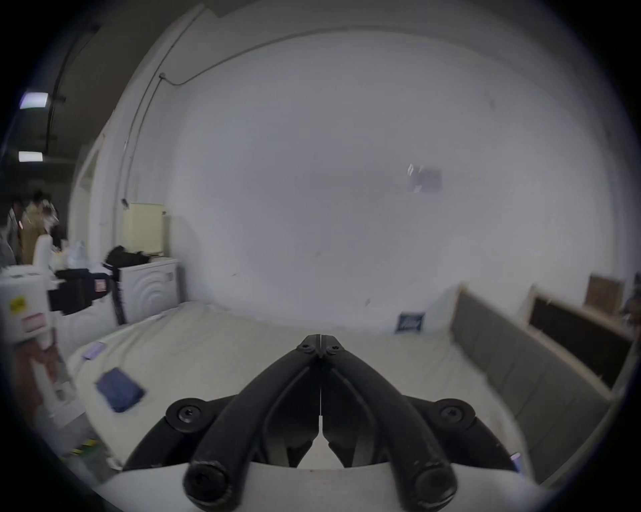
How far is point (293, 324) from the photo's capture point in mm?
1267

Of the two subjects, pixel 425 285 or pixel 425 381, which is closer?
pixel 425 381

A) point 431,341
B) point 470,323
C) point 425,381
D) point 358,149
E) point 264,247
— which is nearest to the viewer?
point 425,381

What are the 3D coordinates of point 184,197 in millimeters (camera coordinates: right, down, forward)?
(-1246, -536, 1396)

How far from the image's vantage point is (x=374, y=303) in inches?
45.76

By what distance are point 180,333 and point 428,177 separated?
179.0 cm

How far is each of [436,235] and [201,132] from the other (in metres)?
2.124

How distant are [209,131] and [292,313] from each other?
1.725 m

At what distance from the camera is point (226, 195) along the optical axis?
1.294 m

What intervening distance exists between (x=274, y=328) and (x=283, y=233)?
62.2cm

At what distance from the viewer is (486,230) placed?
973 mm

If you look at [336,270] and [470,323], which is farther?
[336,270]

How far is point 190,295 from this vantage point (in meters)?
1.466

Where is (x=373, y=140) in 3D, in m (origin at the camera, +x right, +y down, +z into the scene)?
(0.348, -0.756, 1.063)

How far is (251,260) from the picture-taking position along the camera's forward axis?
1.298 m

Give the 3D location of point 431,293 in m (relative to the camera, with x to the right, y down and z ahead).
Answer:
(0.722, 0.240, 1.088)

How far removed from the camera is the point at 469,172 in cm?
95.7

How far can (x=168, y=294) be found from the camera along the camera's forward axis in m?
1.251

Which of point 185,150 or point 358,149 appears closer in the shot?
point 358,149

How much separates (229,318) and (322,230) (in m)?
0.878

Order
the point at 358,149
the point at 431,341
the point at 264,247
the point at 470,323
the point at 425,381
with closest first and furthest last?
the point at 425,381 → the point at 470,323 → the point at 431,341 → the point at 358,149 → the point at 264,247

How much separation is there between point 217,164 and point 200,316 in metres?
1.187

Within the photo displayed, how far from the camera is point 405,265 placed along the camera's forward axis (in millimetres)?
1109
